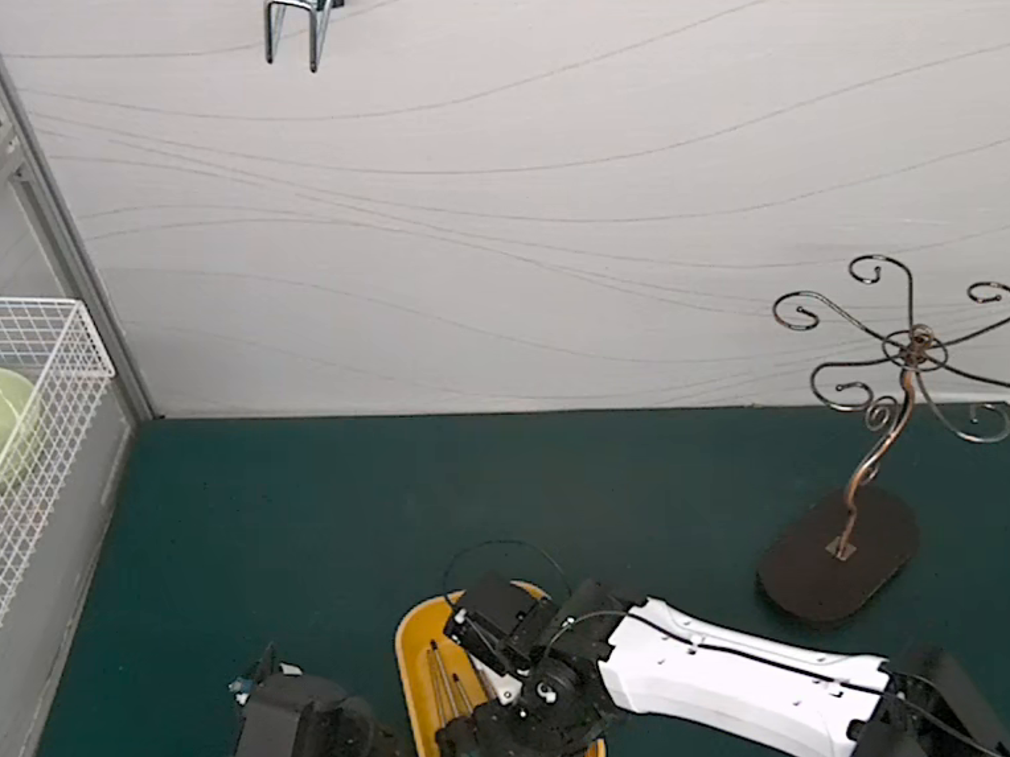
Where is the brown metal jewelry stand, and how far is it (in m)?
(846, 554), 1.072 m
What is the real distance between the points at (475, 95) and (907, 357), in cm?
48.5
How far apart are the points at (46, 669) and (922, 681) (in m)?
0.921
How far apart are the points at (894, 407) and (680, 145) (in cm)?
34.6
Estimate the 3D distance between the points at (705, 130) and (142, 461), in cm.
78.4
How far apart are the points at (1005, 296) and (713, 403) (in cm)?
43.2
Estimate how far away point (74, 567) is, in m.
1.099
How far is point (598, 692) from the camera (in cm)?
64.5
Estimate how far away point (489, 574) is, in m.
0.726
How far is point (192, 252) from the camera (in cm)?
108.7
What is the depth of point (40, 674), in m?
1.037
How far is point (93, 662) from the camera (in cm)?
101.6
